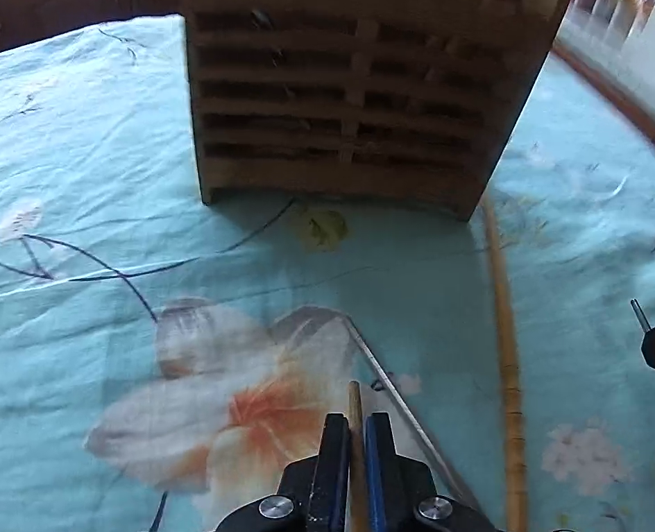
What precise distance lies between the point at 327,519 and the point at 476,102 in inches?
6.51

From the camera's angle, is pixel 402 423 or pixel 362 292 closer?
pixel 402 423

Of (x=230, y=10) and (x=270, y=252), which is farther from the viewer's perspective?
(x=270, y=252)

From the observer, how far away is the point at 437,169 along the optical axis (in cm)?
19.6

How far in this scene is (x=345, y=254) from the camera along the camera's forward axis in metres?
0.190

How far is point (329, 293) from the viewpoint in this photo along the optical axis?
0.175 m

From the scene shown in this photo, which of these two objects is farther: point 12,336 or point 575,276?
point 575,276

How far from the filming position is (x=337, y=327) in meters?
0.164

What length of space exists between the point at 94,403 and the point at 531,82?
0.213 meters

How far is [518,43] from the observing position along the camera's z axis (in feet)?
0.471

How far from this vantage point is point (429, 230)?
20.8 centimetres

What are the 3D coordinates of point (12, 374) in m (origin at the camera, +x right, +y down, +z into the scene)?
(-0.124, 0.037, 0.131)

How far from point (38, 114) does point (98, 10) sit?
3.027ft

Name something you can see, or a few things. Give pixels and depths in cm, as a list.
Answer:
- metal utensil [409,417]: 14.2 cm
- slatted wooden utensil holder [359,91]: 16.4 cm

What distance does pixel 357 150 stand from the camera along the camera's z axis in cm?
18.6

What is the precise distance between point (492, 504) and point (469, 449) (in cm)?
2.2

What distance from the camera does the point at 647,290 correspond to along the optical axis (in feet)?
0.672

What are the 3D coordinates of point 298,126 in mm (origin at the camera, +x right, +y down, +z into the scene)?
(-13, -60, 177)
